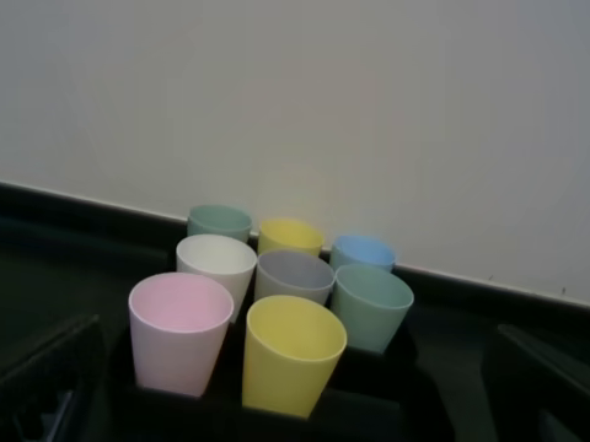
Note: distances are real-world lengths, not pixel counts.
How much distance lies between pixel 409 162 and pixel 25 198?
0.522 metres

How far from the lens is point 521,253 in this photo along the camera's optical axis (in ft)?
1.891

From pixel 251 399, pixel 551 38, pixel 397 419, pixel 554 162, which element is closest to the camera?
pixel 251 399

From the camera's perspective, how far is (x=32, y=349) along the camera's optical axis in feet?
0.243

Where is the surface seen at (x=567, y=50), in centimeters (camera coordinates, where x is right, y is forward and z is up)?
(32.0, 48.3, 20.1)

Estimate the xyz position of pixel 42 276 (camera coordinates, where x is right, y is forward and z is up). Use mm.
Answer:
(-285, 432, -63)

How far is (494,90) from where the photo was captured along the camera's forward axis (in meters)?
0.499

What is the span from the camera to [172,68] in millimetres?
486

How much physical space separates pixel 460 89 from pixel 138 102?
40.5 centimetres

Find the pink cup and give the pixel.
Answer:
[178, 332]

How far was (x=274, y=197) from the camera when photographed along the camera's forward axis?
54.8 cm

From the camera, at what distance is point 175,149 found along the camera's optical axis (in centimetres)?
52.4

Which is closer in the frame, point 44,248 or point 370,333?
point 370,333

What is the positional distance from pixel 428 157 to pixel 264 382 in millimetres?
372

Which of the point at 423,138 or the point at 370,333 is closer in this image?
the point at 370,333

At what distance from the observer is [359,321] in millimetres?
380

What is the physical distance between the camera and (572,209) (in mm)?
556

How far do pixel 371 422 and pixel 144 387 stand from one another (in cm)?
19.4
